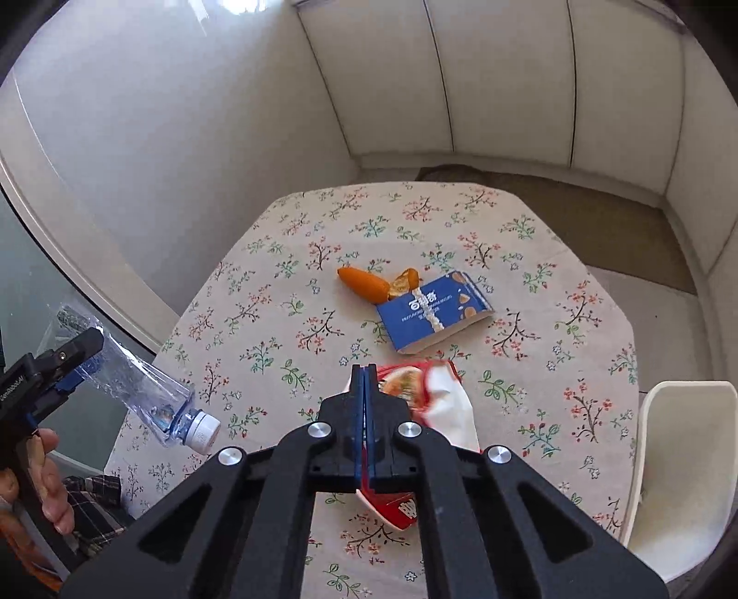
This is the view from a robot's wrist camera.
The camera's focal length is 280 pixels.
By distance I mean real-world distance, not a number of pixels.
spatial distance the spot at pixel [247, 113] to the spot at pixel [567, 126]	0.89 metres
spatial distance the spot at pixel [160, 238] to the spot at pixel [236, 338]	0.32 metres
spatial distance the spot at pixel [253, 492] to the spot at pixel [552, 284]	0.32 metres
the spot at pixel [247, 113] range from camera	0.55 metres
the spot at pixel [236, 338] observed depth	0.34 metres
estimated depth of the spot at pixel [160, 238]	0.45 metres
